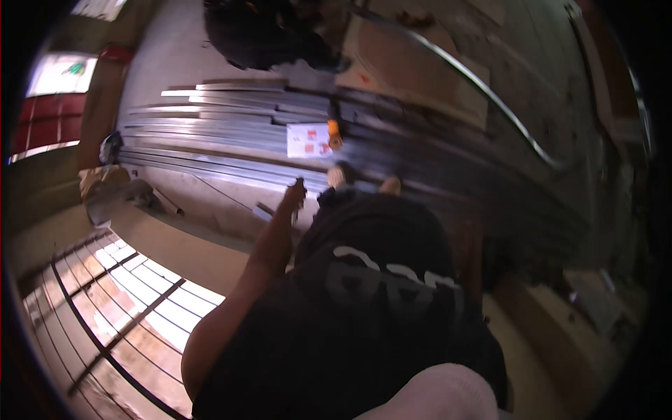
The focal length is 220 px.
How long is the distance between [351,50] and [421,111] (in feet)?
1.978

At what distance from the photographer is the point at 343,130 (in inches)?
50.24

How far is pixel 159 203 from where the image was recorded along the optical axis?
137.3cm

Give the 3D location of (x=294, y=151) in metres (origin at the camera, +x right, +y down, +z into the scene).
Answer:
(-0.254, -0.361, 1.303)

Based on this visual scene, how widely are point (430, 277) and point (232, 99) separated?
152.4 centimetres

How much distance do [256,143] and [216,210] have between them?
582 mm

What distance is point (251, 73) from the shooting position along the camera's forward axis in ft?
3.654

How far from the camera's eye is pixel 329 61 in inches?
45.20

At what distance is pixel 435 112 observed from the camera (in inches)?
46.31

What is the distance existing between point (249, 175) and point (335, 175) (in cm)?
58.3

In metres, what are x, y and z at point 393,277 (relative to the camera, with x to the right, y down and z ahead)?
(0.066, 0.079, 0.231)

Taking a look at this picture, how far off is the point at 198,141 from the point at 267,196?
0.686 m

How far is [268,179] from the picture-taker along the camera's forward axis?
4.502 feet

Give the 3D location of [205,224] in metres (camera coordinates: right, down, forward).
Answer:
(-1.007, 0.121, 1.452)

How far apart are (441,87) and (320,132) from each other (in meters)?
0.820

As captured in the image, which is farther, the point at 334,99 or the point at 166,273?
the point at 334,99

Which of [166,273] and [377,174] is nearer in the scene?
[166,273]

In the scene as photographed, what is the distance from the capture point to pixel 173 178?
136.4 cm

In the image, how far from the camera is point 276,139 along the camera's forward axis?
4.248 ft

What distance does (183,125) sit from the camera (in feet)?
4.158
